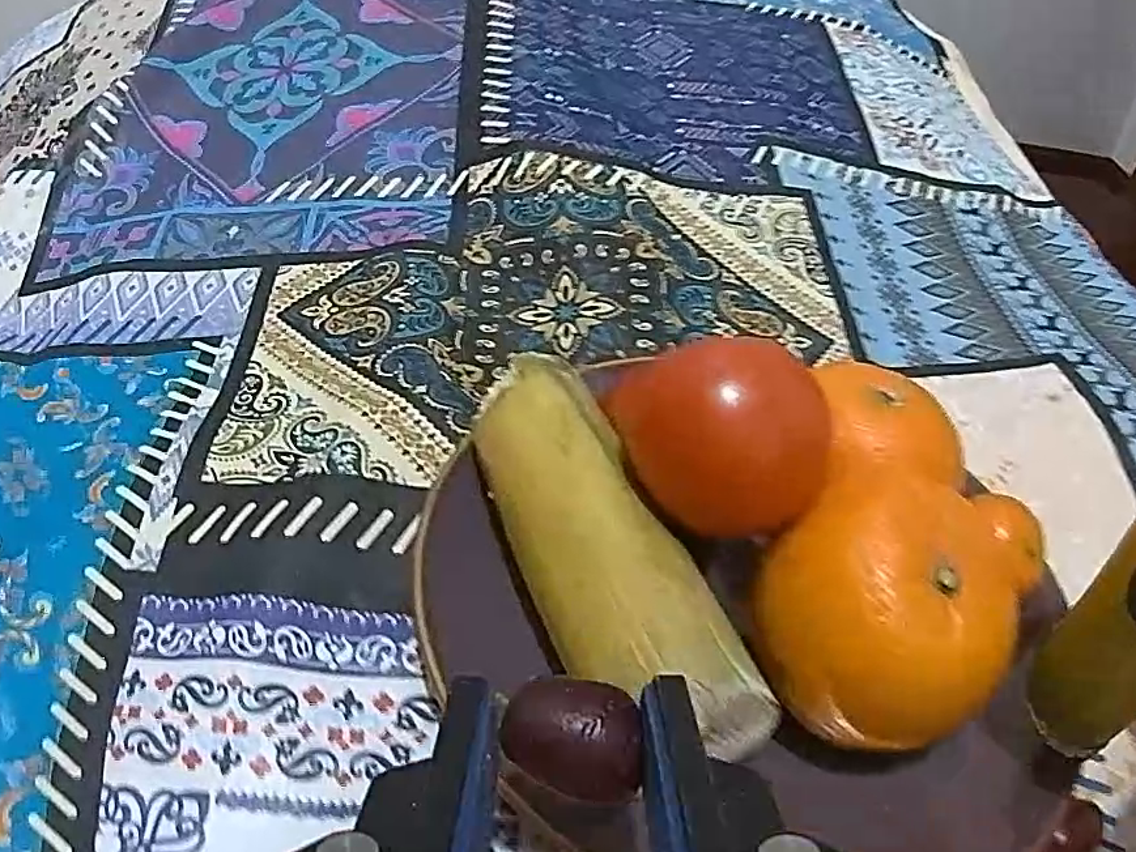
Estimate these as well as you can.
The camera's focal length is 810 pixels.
For the brown plate located at <886, 834> to get to the small dark red fruit located at <574, 738>, it must be dragged across the image to the left.
In this shot, the vertical image direction of the brown plate located at <886, 834> with respect to the red tomato located at <720, 433> is down.
Judged by distance to the camera, the brown plate located at <886, 834> versus the small dark red fruit located at <574, 738> is farther.
toward the small dark red fruit located at <574, 738>, the camera-relative depth direction for the red tomato located at <720, 433>: closer
Looking at the image, the small dark red fruit located at <574, 738> is positioned relative to the red tomato located at <720, 433> in this vertical direction: down.
